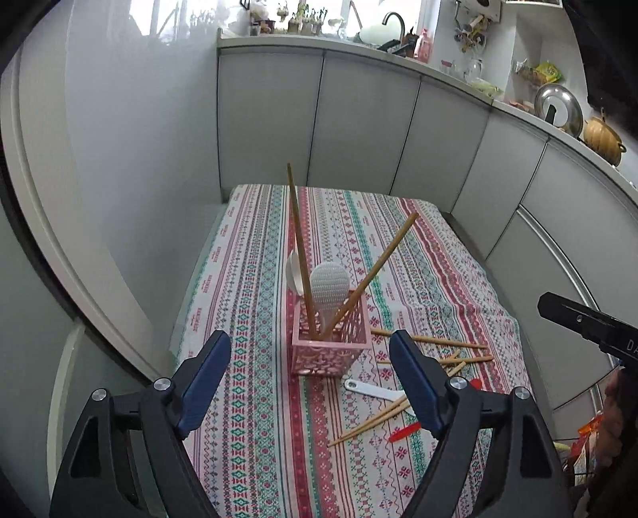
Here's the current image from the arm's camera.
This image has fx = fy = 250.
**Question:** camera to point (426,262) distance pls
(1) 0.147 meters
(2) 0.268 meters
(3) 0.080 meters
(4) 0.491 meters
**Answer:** 4

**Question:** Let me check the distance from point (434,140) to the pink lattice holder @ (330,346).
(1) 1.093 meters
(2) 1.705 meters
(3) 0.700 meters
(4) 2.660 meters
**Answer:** 1

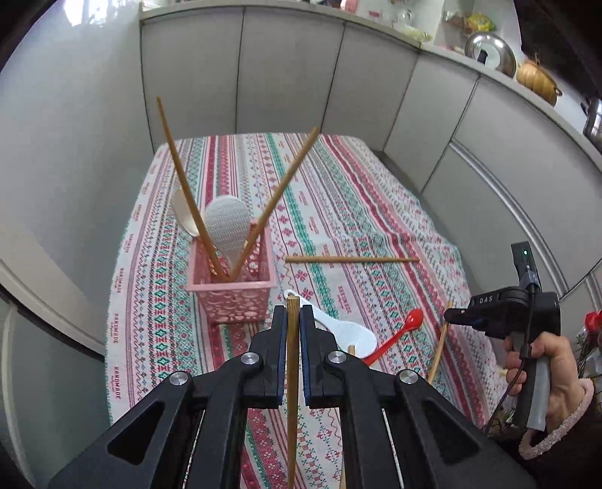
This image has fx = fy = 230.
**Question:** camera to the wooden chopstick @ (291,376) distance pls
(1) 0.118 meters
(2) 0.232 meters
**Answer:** 1

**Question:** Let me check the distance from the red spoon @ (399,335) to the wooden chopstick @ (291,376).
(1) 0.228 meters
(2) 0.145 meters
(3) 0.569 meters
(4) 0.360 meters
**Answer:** 1

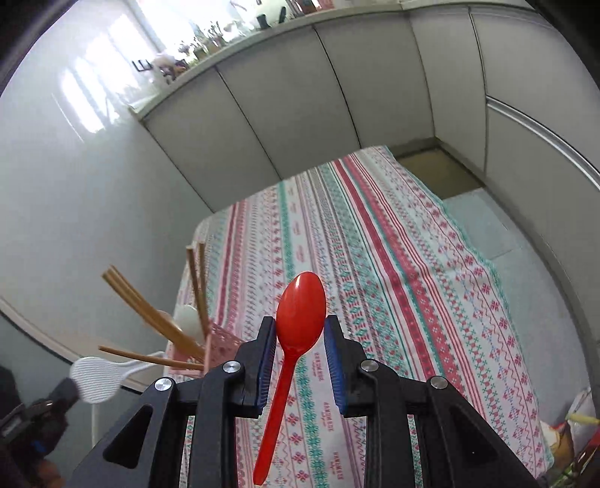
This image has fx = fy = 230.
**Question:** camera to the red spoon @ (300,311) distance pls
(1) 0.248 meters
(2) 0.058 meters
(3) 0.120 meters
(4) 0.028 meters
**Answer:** 3

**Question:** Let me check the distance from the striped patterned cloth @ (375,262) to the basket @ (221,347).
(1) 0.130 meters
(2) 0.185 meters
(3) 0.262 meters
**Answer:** 3

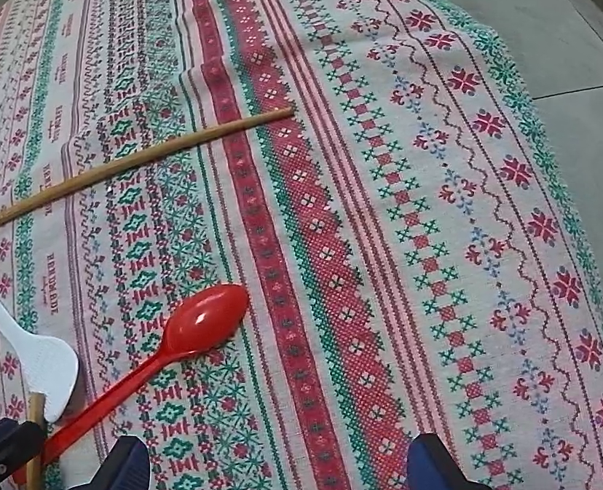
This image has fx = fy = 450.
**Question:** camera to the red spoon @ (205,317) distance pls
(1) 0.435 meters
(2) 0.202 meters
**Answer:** 2

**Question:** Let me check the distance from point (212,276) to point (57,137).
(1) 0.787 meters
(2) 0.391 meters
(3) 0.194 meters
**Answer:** 3

